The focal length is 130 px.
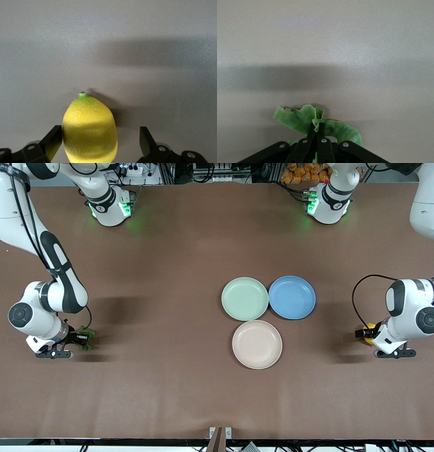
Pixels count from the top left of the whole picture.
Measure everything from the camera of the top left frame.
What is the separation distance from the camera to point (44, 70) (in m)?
0.175

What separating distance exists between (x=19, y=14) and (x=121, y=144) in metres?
0.218

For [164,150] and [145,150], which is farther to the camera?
[145,150]

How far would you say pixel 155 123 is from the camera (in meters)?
0.177

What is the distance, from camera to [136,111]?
0.577 feet

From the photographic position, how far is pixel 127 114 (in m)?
0.179

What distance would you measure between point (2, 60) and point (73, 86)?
10.3 centimetres

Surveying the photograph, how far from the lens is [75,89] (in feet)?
0.582

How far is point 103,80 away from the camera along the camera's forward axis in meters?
0.170

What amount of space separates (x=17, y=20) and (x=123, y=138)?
0.207m

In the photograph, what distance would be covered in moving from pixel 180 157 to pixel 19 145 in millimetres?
235

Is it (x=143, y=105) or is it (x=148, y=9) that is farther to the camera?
(x=143, y=105)

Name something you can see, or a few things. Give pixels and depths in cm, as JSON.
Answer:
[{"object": "lemon", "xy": [89, 130], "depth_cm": 13.1}]

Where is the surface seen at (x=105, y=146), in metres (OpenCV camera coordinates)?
(-0.004, 0.065, 0.134)

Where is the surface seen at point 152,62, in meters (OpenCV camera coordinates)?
(0.051, -0.024, 0.158)

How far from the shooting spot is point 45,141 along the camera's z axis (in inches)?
4.53

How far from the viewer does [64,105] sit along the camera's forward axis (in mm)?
185

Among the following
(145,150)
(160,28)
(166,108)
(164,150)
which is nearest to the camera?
(164,150)
